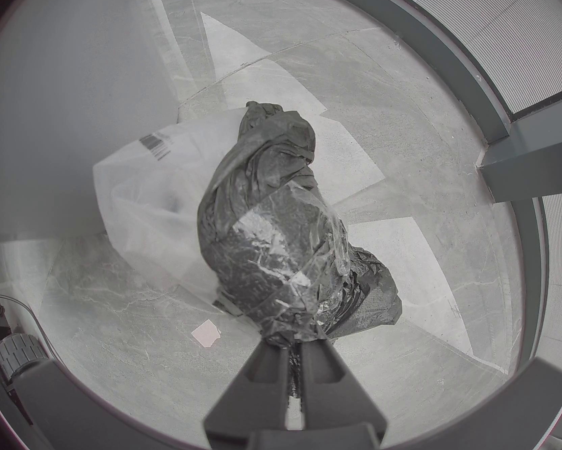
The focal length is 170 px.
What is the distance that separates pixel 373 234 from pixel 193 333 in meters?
0.176

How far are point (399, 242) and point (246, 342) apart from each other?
16.0cm

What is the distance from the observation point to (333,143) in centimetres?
14.0

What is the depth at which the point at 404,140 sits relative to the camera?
0.466 ft

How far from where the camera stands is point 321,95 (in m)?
0.138

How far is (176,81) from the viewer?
134 millimetres

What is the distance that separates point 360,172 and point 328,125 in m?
0.050

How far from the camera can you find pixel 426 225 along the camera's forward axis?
0.463 ft

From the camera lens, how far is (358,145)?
0.141 meters

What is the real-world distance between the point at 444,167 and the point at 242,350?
0.909ft

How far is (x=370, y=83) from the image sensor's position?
145 millimetres

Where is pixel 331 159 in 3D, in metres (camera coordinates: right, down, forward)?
(0.042, -0.056, 0.140)

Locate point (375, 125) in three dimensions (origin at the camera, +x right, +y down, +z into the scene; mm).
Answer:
(89, -96, 140)

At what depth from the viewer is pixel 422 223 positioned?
14.1 cm

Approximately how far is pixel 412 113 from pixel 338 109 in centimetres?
10.1

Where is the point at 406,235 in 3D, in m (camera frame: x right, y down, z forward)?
(0.116, 0.010, 0.140)

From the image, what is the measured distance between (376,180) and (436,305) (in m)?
0.153

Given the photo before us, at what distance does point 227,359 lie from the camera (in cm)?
12.6
